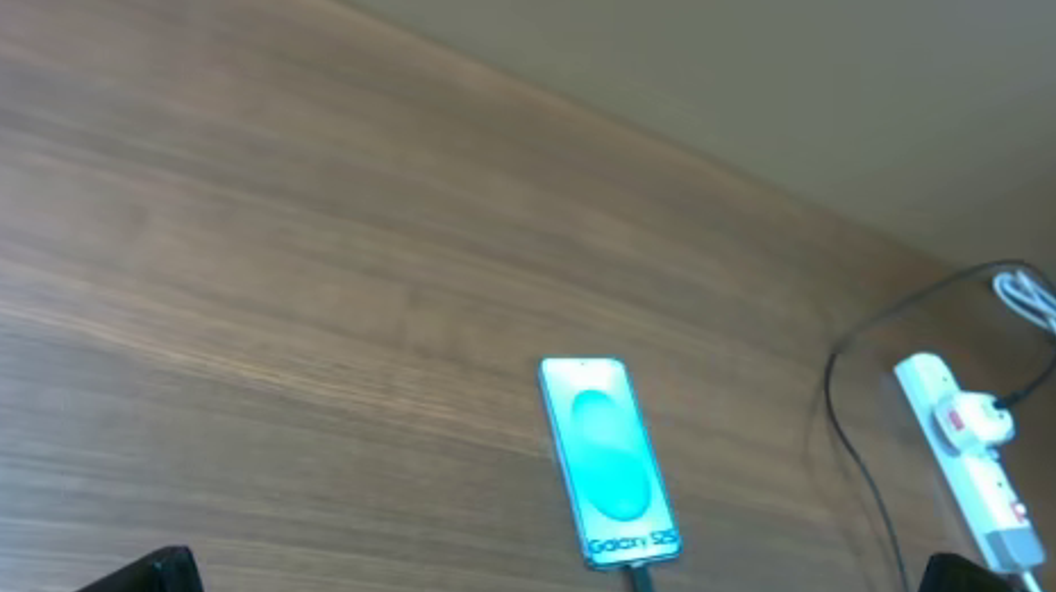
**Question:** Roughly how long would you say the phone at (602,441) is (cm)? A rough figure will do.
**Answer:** About 14cm.

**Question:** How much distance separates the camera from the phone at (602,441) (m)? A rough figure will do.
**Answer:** About 0.49m.

